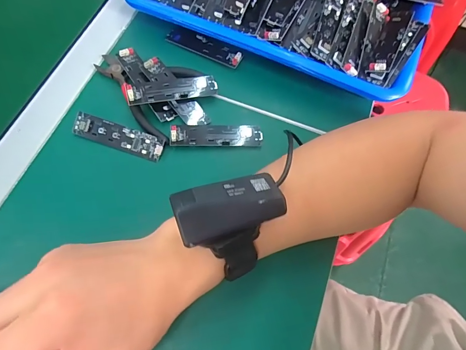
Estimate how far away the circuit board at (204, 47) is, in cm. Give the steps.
Edges: (170, 31), (241, 60)
Real span ~ 8.8 cm
Span in pixels = sqrt((241 - 170)**2 + (60 - 31)**2) = 77 px
Focal length ~ 330 px
Depth = focal length * real span / span in pixels = 330 * 8.8 / 77 = 37.7 cm
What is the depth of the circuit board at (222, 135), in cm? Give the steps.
Edges: (169, 135), (263, 135)
Real span ~ 9.4 cm
Span in pixels = 263 - 169 = 94 px
Depth = focal length * real span / span in pixels = 330 * 9.4 / 94 = 33.0 cm
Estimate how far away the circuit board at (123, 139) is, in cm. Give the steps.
Edges: (74, 122), (163, 151)
Real span ~ 9.2 cm
Span in pixels = sqrt((163 - 74)**2 + (151 - 122)**2) = 94 px
Depth = focal length * real span / span in pixels = 330 * 9.2 / 94 = 32.3 cm
